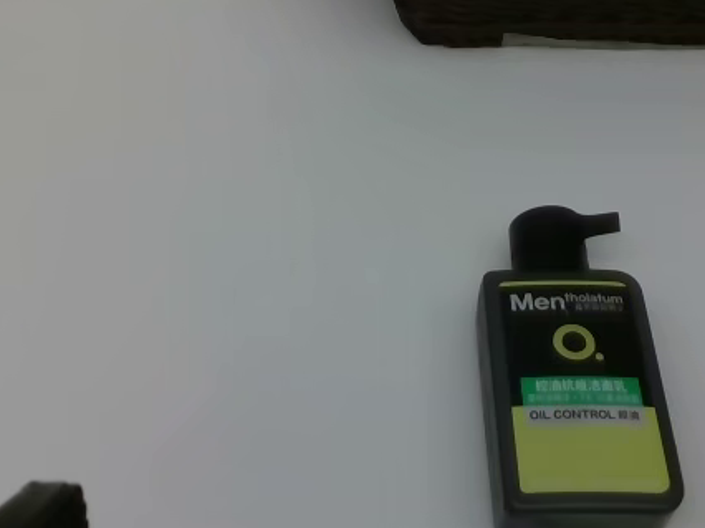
- Report the depth value at point column 316, row 90. Give it in inches.
- I'd say 20.7 inches.
- How far back from the lens is point column 42, row 43? Give it in inches.
- Roughly 21.6 inches from the viewpoint.
- Can you tell me which is farther away, point column 10, row 224 or point column 58, row 19?
- Farther: point column 58, row 19
